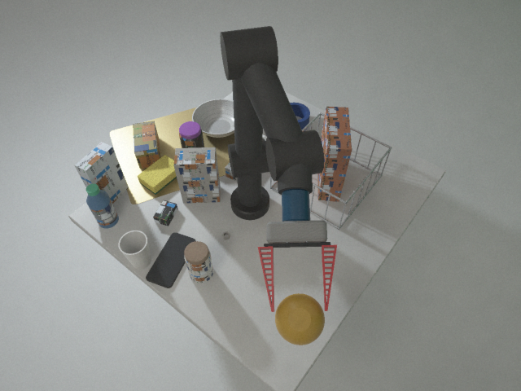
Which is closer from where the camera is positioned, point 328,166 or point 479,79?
point 328,166

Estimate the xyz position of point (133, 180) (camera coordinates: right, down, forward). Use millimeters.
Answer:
(-379, -45, 1220)

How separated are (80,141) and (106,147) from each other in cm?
138.0

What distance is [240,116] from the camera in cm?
84.3

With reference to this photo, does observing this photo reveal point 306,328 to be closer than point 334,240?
Yes

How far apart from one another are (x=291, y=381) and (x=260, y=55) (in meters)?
0.663

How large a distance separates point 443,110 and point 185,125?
183.4 cm

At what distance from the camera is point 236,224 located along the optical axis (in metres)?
1.124

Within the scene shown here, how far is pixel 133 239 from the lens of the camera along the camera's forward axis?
3.355ft

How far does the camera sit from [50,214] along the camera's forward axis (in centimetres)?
198.9

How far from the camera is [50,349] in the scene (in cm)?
159.3

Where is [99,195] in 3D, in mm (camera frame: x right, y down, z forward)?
(-406, 1, 1036)

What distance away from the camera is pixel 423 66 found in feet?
8.949

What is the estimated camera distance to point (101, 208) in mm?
1048

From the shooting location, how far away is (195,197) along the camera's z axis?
3.764 ft

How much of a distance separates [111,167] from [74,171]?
3.973 ft

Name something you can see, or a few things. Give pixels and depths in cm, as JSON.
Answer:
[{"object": "cup", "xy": [134, 245], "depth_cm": 103.7}, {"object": "jar", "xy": [190, 135], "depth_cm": 119.1}]

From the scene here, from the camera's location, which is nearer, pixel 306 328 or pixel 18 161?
pixel 306 328
